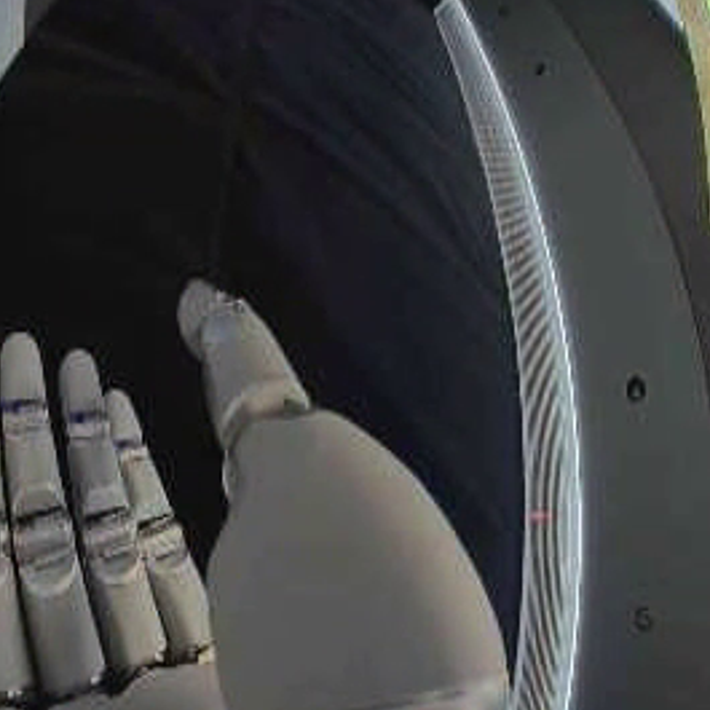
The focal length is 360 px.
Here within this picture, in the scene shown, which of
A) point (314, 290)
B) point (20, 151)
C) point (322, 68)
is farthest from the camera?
point (322, 68)

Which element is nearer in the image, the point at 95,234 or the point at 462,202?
the point at 95,234

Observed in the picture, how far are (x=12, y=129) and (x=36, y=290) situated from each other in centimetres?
28.6

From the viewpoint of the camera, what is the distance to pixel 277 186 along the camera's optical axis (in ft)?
2.640

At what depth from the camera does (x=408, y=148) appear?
129.7cm

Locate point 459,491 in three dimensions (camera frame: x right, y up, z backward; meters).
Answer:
(0.302, -0.289, -0.986)

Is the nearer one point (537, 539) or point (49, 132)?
point (49, 132)

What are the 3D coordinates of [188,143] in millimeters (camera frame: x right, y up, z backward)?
(-315, 371, -670)

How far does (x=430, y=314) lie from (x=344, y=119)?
538mm

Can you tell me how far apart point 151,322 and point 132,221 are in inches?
6.38

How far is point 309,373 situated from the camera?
2.377ft

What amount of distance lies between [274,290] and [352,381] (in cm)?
23.0

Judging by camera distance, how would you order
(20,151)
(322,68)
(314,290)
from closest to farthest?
(20,151) < (314,290) < (322,68)

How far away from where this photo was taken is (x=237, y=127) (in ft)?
2.545

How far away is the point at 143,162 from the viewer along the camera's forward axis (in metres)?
0.583

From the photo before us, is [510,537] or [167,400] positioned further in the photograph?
[510,537]

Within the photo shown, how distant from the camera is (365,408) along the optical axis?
810 mm

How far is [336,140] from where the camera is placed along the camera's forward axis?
3.332 ft

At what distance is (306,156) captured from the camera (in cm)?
90.5

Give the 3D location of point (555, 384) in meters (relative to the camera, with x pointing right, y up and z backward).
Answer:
(0.828, -0.061, -1.428)

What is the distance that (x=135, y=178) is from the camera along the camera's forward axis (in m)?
0.563

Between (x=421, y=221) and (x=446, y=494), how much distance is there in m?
0.680

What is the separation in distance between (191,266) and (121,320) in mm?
157
